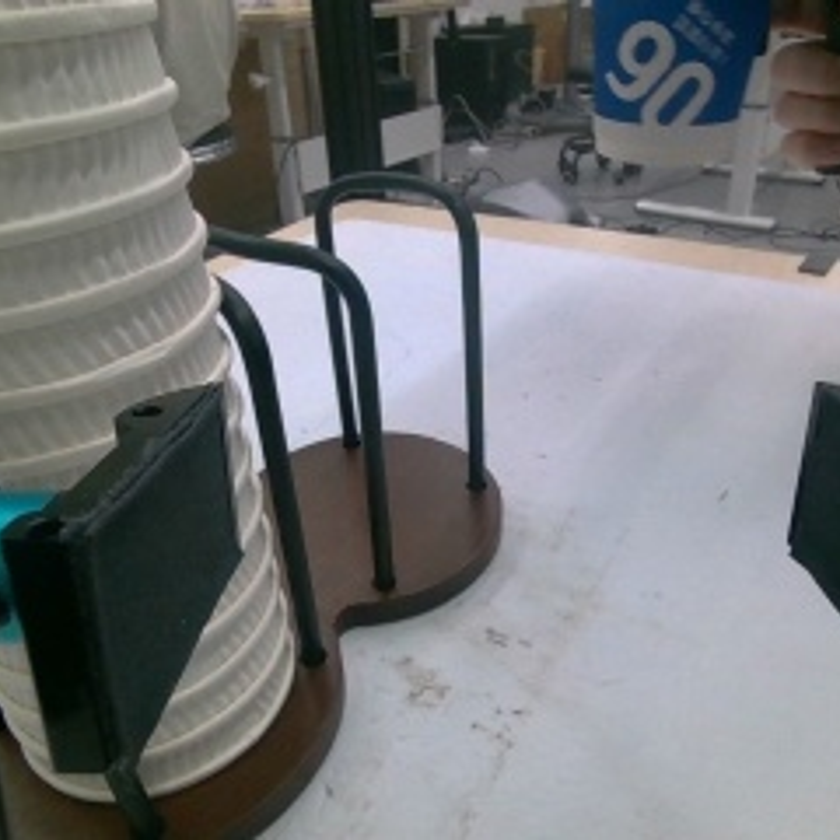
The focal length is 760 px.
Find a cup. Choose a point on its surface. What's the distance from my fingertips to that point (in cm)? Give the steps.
Where the fingertips would meet: at (513, 469), depth ≈ 11.4 cm
Cup: at (677, 47), depth ≈ 28.5 cm
Ahead = object depth − fingertip depth = 28.5 − 11.4 = 17.1 cm
Right of the fingertips ≈ 7.7 cm
Down from the fingertips ≈ -14.8 cm
Distance = √(ahead² + right² + down²) = √(17.1² + 7.7² + (-14.8)²) = 23.9 cm
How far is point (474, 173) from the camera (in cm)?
314.3
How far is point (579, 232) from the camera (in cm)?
64.6
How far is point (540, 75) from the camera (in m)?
3.726
